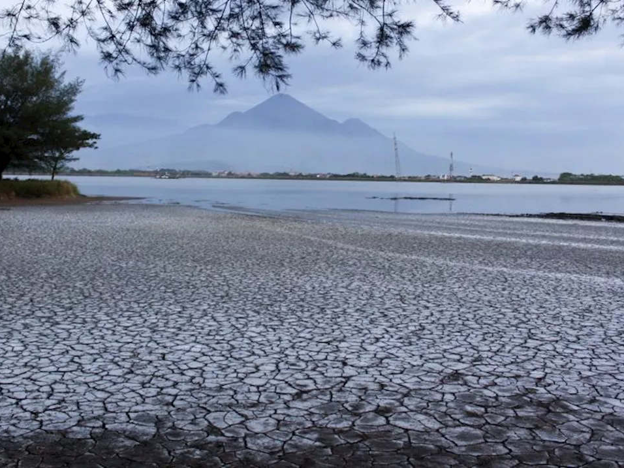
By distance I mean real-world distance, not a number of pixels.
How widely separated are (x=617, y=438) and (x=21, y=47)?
5157 millimetres

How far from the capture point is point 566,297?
7470mm

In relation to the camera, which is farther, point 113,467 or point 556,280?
point 556,280

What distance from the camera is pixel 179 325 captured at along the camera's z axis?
567 centimetres

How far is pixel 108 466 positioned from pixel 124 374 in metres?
1.38

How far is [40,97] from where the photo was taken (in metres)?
34.4

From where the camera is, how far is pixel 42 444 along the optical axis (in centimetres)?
302

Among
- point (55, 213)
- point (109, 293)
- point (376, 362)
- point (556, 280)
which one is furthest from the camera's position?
point (55, 213)

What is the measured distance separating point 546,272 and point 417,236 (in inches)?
261

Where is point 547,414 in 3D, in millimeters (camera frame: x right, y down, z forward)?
(1261, 964, 3532)

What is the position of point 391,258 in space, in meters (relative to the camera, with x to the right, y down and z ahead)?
(1.36, 0.43, 11.22)

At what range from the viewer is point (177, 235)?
594 inches

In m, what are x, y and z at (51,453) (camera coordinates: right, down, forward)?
(-1.18, 1.00, 2.92)

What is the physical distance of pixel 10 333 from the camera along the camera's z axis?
5.25 m

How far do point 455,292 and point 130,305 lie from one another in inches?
144

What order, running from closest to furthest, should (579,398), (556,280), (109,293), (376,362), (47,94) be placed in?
(579,398), (376,362), (109,293), (556,280), (47,94)

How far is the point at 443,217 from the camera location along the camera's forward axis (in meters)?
28.0

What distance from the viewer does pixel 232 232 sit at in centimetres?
1643

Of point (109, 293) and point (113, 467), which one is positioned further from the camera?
point (109, 293)

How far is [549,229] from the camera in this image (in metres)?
20.6

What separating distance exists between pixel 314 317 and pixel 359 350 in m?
1.28

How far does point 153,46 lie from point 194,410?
11.8ft

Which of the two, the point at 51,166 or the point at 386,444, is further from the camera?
the point at 51,166
